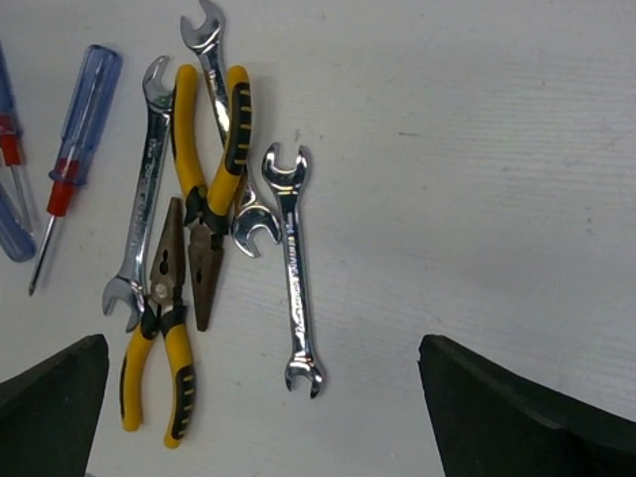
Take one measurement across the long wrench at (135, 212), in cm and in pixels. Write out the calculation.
Physical span ≈ 16.2 cm
Edges: (123, 300), (159, 58)
Span in the image = sqrt((159 - 123)^2 + (300 - 58)^2) = 245 px
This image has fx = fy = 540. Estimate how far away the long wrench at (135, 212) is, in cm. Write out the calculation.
Depth = focal length * physical span / span in the image = 540 * 16.2 / 245 = 35.7 cm
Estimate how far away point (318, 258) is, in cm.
30.8
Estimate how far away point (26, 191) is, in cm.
40.6
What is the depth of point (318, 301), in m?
0.310
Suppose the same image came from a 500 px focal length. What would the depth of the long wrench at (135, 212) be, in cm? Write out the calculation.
Depth = focal length * physical span / span in the image = 500 * 16.2 / 245 = 33.1 cm
